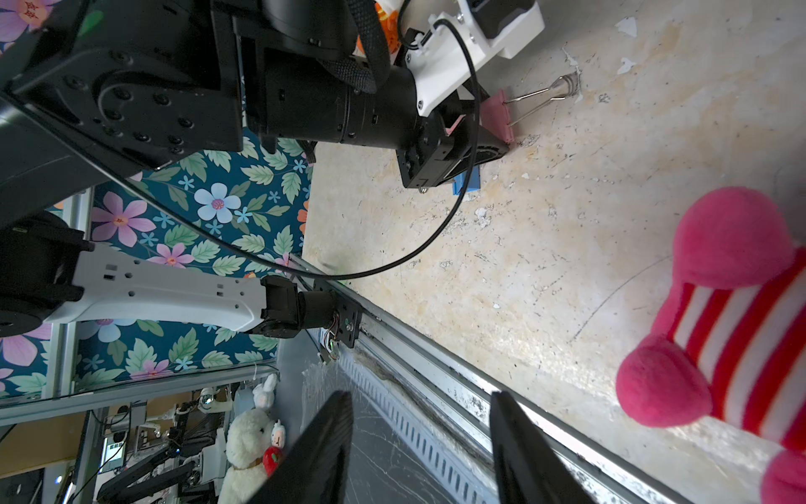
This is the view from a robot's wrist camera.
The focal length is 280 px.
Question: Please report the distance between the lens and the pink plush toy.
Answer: 0.127 m

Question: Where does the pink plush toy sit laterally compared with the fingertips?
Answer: 0.136 m right

